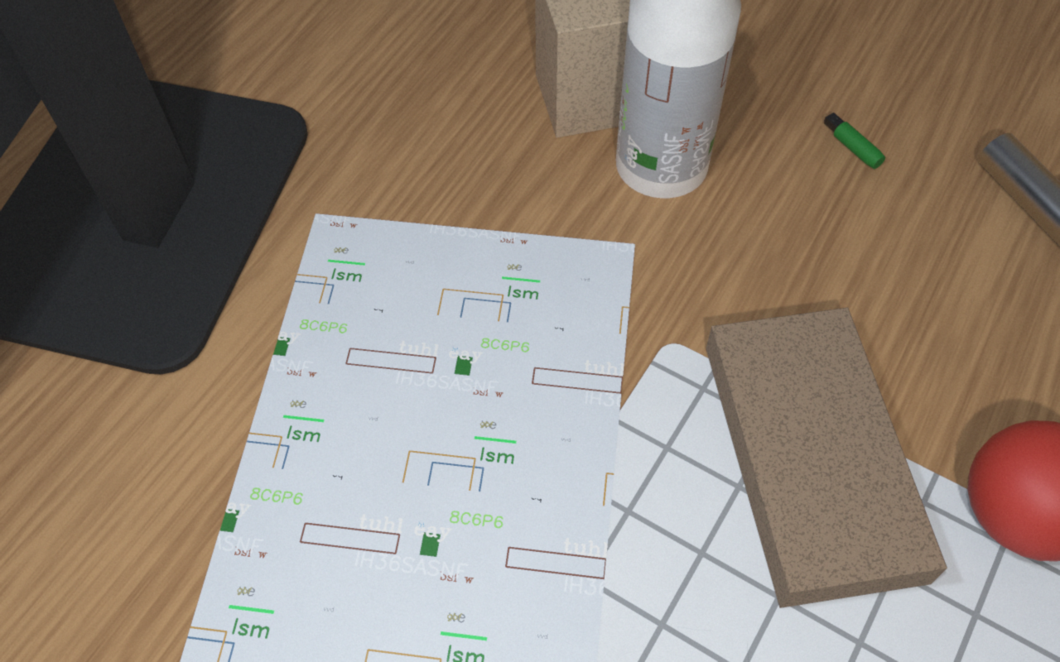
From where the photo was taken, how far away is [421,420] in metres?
0.59

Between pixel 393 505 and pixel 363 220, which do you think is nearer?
pixel 393 505

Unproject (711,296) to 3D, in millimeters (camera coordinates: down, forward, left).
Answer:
(-21, 636, -113)

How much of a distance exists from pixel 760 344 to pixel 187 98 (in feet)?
1.41

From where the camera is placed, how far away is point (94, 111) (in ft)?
1.81

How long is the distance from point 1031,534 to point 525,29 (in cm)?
48.8

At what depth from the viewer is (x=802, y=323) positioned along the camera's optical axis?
591 mm

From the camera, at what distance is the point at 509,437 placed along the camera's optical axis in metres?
0.58

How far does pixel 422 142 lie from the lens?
70.7 cm

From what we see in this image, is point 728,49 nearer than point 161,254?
Yes

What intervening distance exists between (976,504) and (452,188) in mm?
373

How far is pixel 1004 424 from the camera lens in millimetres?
587

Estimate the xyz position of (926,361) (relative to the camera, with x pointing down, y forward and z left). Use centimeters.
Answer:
(1.8, 61.0, -23.6)

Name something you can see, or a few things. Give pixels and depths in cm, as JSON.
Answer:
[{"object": "plug", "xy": [855, 141], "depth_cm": 68.8}]

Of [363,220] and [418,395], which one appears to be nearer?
[418,395]

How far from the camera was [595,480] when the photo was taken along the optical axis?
1.868 feet

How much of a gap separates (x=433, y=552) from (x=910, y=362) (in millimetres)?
302

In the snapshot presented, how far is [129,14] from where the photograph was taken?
77.9 cm
